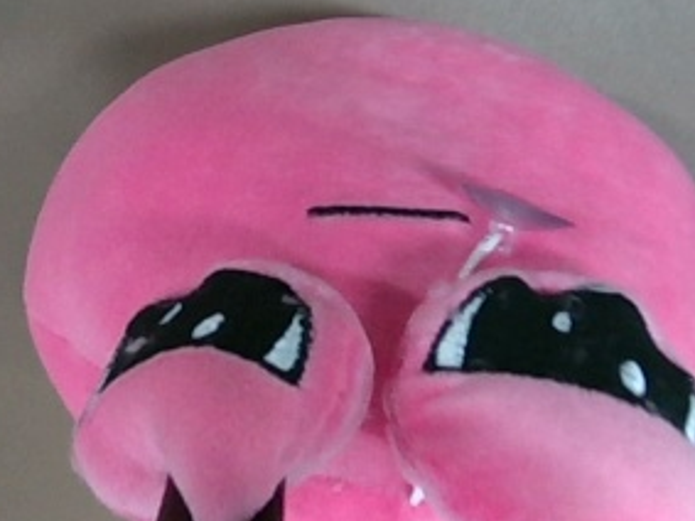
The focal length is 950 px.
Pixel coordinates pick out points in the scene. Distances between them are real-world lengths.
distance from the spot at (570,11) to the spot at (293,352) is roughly 17.5 cm
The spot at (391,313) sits 20.9 cm from the camera.
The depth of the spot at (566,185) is 23.3 cm.
